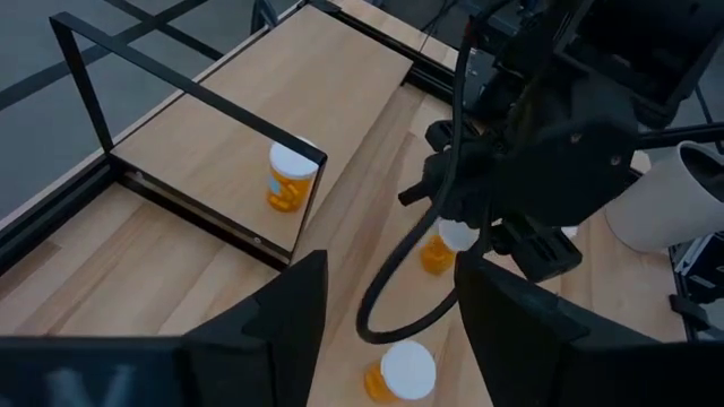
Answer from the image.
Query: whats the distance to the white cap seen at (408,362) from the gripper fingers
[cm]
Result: approx 21.8 centimeters
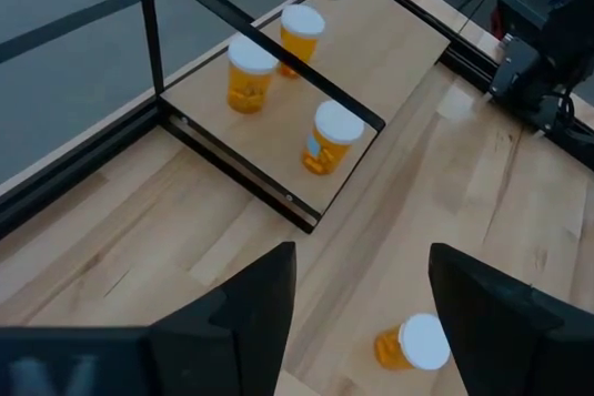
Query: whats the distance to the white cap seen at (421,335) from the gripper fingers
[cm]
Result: approx 22.0 centimeters
